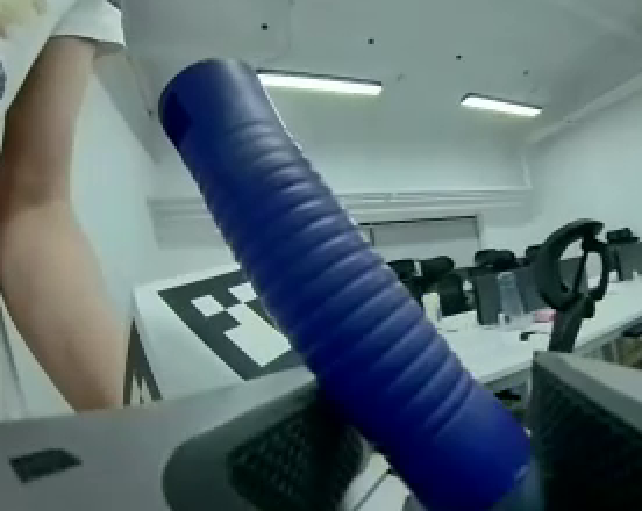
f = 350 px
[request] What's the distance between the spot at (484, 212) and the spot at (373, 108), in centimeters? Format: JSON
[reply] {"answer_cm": 243.7}
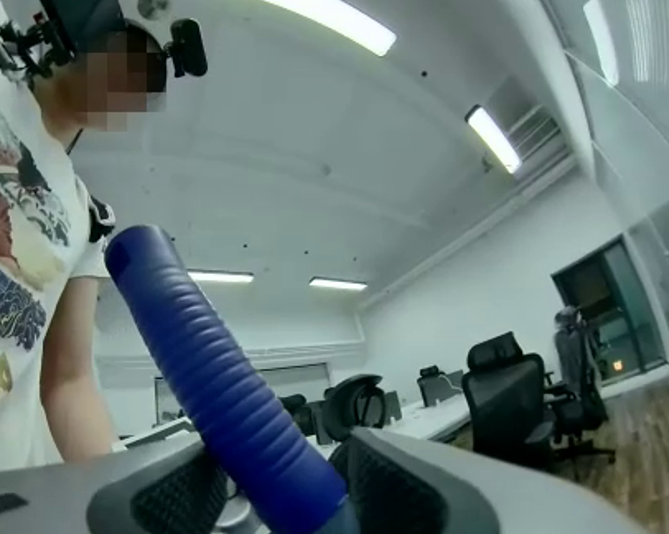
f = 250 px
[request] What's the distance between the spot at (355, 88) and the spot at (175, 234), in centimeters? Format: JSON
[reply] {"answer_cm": 291.4}
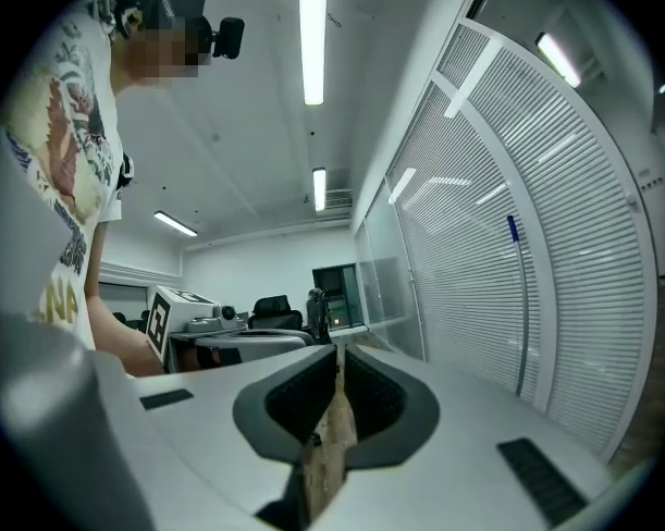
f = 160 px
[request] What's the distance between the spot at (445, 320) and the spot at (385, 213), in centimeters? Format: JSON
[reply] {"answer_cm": 150.1}
